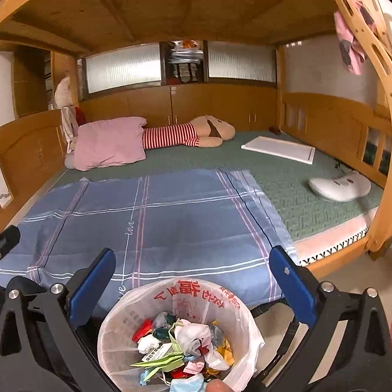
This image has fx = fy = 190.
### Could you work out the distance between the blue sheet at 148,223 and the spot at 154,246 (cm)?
11.1 cm

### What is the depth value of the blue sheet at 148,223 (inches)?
23.2 in

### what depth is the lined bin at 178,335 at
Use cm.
28.9 cm

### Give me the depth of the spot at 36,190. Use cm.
77.9 cm

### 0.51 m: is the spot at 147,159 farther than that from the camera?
yep

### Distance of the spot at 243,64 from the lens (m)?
1.418 m

